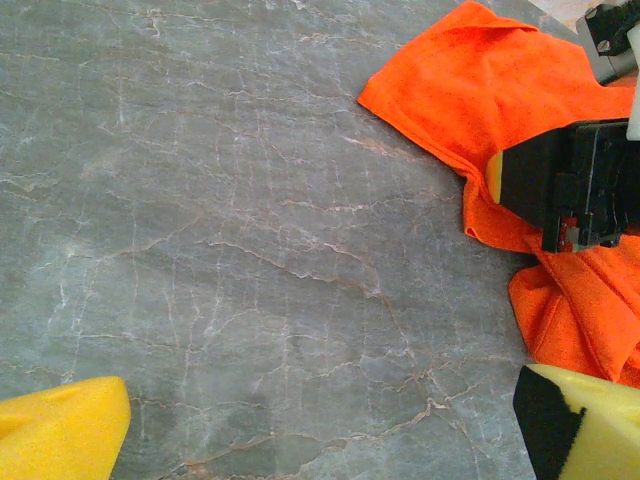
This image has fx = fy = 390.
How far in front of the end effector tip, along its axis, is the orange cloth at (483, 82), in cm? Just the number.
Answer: 25.9
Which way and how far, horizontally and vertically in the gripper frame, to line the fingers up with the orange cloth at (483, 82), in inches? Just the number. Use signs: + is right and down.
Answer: [4.9, -2.0]
